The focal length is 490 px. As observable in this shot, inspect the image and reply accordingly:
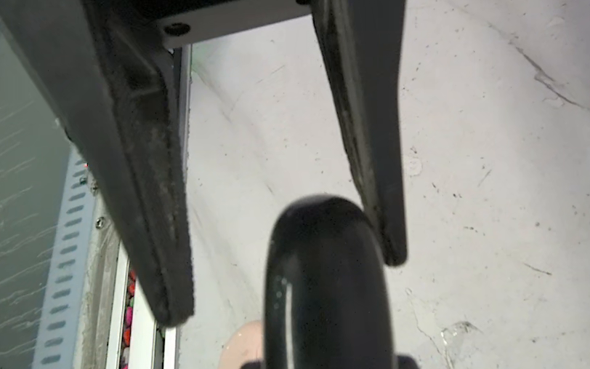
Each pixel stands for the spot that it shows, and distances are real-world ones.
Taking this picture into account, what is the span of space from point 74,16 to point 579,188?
266 millimetres

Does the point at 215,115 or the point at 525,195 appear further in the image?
the point at 215,115

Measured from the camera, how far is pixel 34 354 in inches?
15.87

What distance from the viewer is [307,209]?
0.288 feet

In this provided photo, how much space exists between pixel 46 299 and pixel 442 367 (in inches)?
12.23

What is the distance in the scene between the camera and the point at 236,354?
0.302 metres

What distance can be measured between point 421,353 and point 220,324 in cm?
13.1

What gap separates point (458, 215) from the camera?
29.0cm

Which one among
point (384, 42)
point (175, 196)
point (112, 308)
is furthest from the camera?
point (112, 308)

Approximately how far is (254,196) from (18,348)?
0.218m

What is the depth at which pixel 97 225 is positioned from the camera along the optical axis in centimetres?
41.5

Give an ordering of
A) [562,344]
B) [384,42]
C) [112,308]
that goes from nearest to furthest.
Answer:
[384,42] → [562,344] → [112,308]

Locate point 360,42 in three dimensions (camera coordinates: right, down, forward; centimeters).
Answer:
(1.3, -2.6, 9.2)

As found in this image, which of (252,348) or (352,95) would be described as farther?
(252,348)

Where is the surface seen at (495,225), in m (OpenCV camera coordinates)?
(0.115, 0.021, 0.279)

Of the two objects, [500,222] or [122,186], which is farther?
[500,222]

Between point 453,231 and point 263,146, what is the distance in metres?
0.152

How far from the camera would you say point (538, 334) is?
0.835 feet

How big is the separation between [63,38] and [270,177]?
0.271 meters

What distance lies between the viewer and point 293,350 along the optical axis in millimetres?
77

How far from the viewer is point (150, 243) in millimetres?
99

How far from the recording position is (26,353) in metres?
0.407

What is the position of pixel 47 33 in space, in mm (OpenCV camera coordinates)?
(-46, -26, 90)
